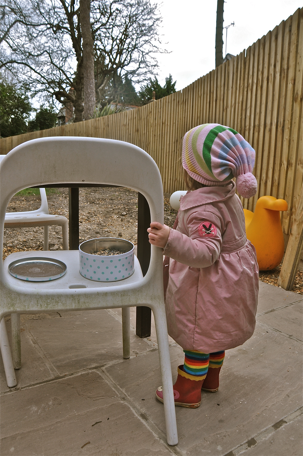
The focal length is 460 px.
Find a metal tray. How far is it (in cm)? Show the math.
Pixel: (37, 269)
Endpoints: (8, 269), (66, 269)
Span in the image = 66 - 8 = 58 px
Real span: about 19.9 cm
Distance = focal length * real span / span in the image = 460 * 19.9 / 58 = 157.8 cm
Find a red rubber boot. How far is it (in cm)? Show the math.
Pixel: (184, 390)
Endpoints: (157, 389), (200, 391)
Span in the image = sqrt((200 - 157)^2 + (391 - 389)^2) = 43 px
Real span: about 15.5 cm
Distance = focal length * real span / span in the image = 460 * 15.5 / 43 = 165.8 cm
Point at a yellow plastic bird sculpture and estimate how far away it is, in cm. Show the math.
Pixel: (266, 230)
Endpoints: (264, 196), (268, 270)
Span in the image = sqrt((268 - 264)^2 + (270 - 196)^2) = 74 px
Real span: about 52.1 cm
Distance = focal length * real span / span in the image = 460 * 52.1 / 74 = 323.9 cm
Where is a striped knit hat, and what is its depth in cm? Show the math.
Pixel: (219, 157)
Endpoints: (185, 135), (257, 184)
Span in the image = sqrt((257 - 185)^2 + (184 - 135)^2) = 87 px
Real span: about 30.3 cm
Distance = focal length * real span / span in the image = 460 * 30.3 / 87 = 160.2 cm
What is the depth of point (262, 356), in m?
1.992
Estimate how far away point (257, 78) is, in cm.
401.2
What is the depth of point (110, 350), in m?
2.004
